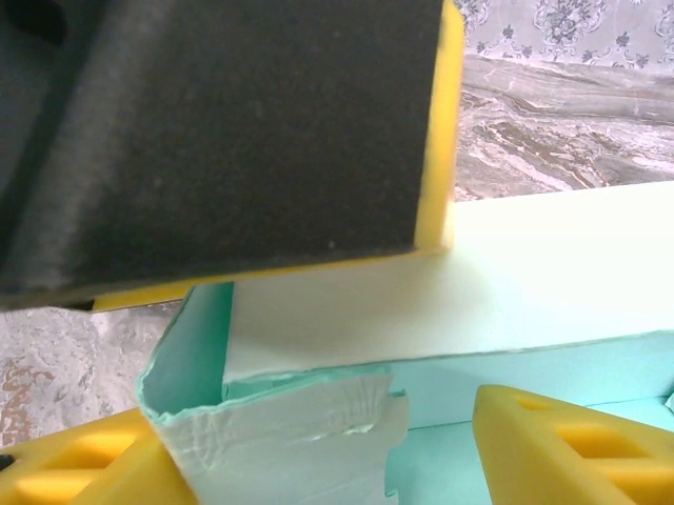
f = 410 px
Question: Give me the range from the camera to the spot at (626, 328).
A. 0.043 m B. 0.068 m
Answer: B

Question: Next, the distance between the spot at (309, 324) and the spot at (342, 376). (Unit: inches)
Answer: 0.4 in

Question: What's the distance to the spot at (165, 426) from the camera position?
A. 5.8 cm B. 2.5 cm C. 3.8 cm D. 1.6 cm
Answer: A

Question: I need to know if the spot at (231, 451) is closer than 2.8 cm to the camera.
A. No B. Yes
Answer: A

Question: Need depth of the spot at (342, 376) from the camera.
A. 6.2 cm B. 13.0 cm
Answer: A

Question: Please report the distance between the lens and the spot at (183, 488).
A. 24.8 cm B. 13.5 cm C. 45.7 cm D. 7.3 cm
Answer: D

